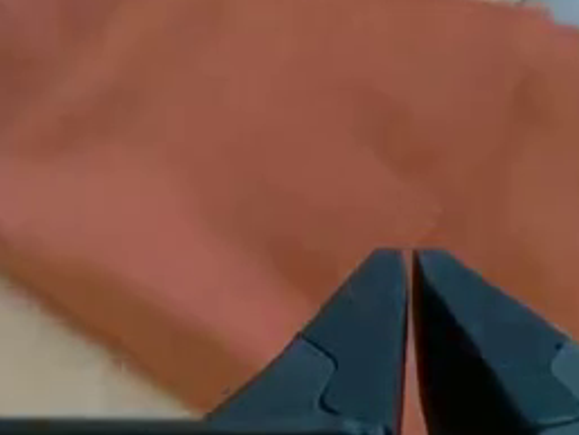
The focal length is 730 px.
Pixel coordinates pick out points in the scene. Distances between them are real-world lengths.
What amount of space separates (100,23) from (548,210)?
0.379 feet

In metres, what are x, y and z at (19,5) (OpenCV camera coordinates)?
(-0.063, -0.050, 0.171)

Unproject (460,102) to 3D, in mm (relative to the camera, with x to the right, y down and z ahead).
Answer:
(43, -29, 179)

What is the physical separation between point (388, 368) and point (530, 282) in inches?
4.10

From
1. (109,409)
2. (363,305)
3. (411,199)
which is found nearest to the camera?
(363,305)

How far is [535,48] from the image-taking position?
7.39 inches

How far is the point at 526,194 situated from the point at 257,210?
0.064m

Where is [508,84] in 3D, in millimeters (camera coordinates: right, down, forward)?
(56, -34, 182)

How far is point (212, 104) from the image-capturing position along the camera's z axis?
0.561ft

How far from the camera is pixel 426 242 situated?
164 mm

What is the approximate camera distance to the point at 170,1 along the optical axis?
181mm

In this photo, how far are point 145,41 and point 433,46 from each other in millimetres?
73

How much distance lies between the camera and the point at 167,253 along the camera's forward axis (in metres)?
0.153

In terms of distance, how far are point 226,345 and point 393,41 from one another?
9.0 cm

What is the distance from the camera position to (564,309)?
0.161 meters

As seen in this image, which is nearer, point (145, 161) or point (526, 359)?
point (526, 359)

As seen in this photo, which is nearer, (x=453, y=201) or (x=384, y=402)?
(x=384, y=402)

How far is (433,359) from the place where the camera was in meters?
0.089

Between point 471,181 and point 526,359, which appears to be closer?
point 526,359

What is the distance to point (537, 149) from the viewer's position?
0.175 metres

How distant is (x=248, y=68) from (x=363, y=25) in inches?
1.33

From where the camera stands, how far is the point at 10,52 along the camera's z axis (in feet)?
0.544

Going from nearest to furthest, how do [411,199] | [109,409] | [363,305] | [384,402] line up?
[384,402] → [363,305] → [109,409] → [411,199]
